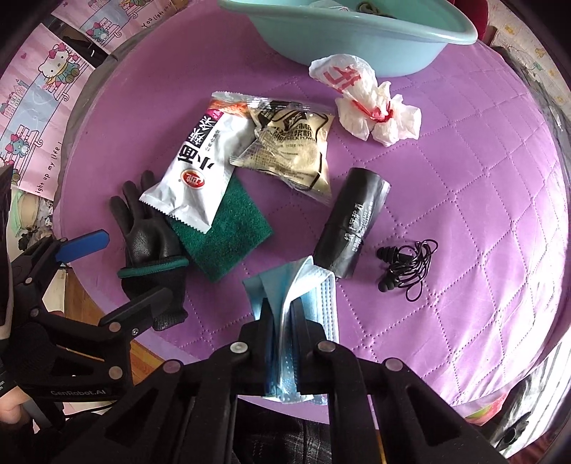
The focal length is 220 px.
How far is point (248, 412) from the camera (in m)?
0.153
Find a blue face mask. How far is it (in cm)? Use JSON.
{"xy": [302, 279], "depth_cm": 11.6}
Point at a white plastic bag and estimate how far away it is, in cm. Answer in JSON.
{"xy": [367, 108], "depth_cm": 12.4}
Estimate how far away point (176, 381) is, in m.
0.058
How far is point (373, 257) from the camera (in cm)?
15.0
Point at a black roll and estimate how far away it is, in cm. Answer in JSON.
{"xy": [359, 202], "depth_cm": 13.3}
